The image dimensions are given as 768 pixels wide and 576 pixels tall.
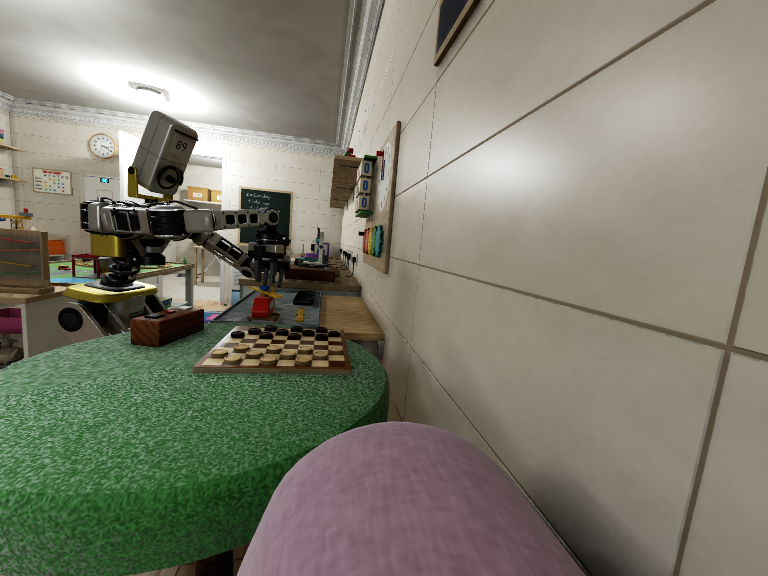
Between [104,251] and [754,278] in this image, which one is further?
[104,251]

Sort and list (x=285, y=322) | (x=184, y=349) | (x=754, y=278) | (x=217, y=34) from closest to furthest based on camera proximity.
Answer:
(x=754, y=278) → (x=184, y=349) → (x=285, y=322) → (x=217, y=34)

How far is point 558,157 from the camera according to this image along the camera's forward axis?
0.314 m

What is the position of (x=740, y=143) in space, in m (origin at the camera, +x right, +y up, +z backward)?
(0.193, 0.078, -0.175)

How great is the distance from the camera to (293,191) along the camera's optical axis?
4.581 m

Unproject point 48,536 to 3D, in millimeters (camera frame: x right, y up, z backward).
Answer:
(-328, -243, -316)

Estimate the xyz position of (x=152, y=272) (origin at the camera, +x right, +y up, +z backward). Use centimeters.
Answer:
(-193.4, 13.0, -270.0)

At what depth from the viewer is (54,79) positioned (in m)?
3.175

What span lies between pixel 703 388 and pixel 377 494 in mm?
196

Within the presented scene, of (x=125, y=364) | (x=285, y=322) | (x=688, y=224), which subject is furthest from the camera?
(x=285, y=322)

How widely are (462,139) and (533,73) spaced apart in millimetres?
190

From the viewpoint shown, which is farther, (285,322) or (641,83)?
(285,322)

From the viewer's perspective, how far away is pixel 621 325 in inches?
9.34

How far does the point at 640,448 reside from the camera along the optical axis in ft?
0.716

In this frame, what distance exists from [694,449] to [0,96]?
6.150 metres

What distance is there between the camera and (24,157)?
3983mm

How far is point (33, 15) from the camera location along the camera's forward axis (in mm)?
2184

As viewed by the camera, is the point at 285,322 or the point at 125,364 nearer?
the point at 125,364

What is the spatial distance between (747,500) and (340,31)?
8.658 ft

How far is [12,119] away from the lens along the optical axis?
390.8 cm

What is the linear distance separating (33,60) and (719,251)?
15.170 feet

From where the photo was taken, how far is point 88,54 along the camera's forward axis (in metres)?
2.638

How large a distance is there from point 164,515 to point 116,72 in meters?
4.021
